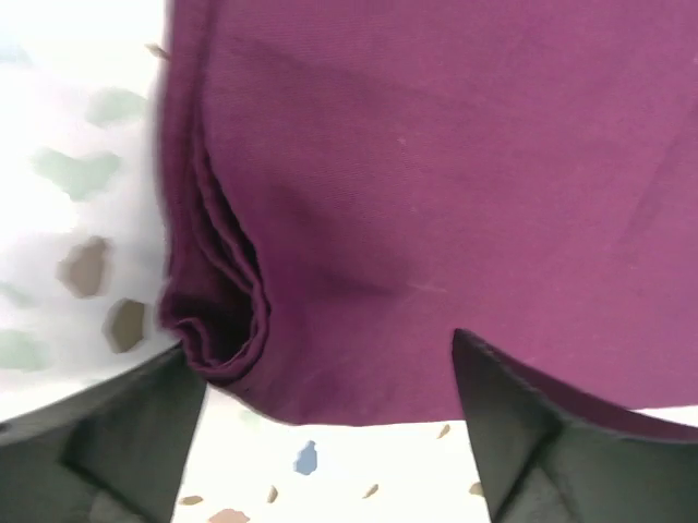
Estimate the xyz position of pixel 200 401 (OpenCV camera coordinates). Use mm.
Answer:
(-49, 43, 132)

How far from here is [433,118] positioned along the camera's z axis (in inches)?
5.87

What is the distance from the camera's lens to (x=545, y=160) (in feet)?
0.56

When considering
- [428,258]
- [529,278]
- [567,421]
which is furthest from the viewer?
[529,278]

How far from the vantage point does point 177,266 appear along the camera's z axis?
0.445 ft

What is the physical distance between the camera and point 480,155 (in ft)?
0.53

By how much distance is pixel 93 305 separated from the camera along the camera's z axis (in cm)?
13.4

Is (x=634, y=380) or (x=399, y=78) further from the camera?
(x=634, y=380)

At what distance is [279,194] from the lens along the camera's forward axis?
14.1 centimetres

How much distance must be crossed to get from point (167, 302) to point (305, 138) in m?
0.07

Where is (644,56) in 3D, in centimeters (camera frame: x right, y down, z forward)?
(11.4, -8.3, 16.7)

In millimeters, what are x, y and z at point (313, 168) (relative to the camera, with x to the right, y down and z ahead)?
(-14, -32, 141)

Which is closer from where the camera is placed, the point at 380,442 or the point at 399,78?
the point at 399,78

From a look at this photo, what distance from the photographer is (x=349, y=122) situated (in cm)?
14.0

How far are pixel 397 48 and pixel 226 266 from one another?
0.292 feet

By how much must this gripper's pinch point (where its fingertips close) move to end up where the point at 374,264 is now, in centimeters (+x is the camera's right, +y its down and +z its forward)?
(1.5, -2.5, 1.4)

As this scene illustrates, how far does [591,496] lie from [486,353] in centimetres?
5.2

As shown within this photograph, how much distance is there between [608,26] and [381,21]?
0.09 m

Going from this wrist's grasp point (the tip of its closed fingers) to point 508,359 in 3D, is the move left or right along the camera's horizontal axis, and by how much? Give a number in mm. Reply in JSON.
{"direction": "right", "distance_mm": 49}

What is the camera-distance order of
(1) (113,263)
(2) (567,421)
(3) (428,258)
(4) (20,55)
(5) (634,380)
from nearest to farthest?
(2) (567,421), (4) (20,55), (1) (113,263), (3) (428,258), (5) (634,380)

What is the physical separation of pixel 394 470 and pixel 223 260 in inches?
5.82

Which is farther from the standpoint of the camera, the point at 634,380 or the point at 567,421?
the point at 634,380

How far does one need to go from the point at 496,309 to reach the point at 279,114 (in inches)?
4.94

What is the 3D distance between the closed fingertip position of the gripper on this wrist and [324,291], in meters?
0.02

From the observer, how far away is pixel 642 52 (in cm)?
16.6

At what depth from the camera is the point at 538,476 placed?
0.08 meters

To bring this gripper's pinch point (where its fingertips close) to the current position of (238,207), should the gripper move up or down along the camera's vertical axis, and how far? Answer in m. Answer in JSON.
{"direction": "up", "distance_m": 0.043}
